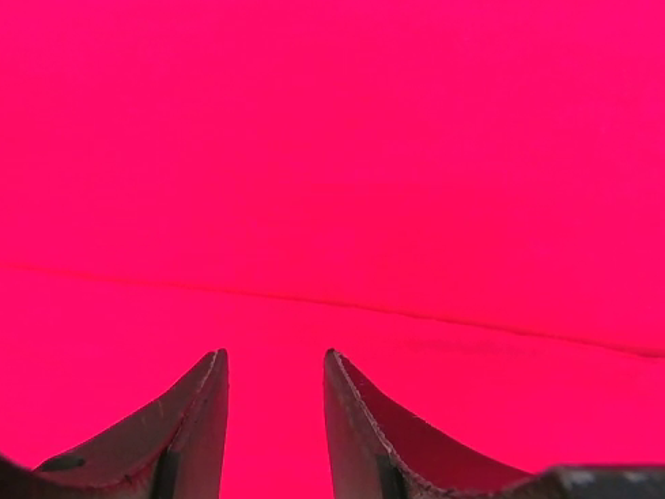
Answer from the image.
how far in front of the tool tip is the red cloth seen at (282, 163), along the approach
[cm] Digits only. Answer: 9.5
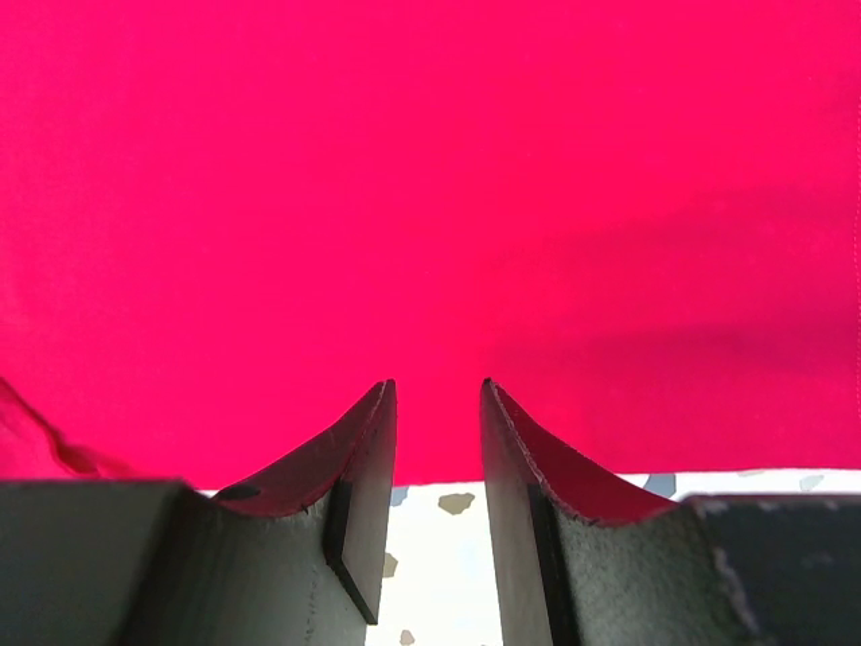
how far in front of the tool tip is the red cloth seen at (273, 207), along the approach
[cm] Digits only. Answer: 11.9
